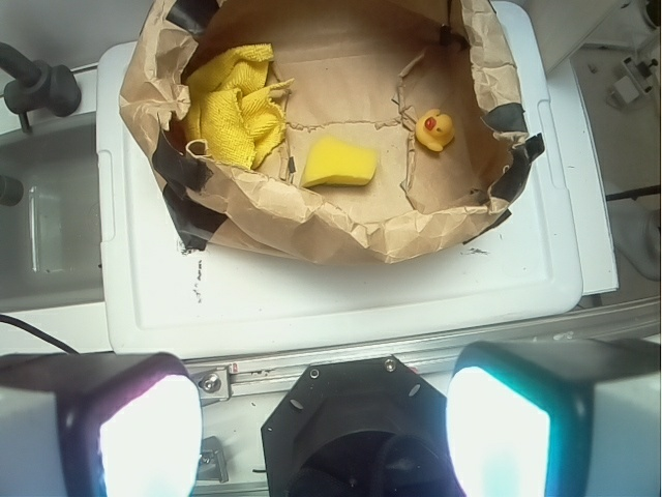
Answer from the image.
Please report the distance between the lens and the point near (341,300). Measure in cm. ~29.1 cm.
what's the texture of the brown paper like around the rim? crumpled and creased
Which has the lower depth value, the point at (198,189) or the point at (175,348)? The point at (198,189).
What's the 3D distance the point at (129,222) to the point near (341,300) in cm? ~20.4 cm.
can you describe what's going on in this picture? an open brown paper bag with black tape on it sits on a white plastic surface, holding a few small items. there's a grey basin with a dark tap off to the left. parts of the gripper with glowing lights show along the bottom edge.
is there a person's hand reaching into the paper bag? no, there's no hand in the bag.
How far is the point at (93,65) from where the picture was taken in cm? ~35.8 cm.
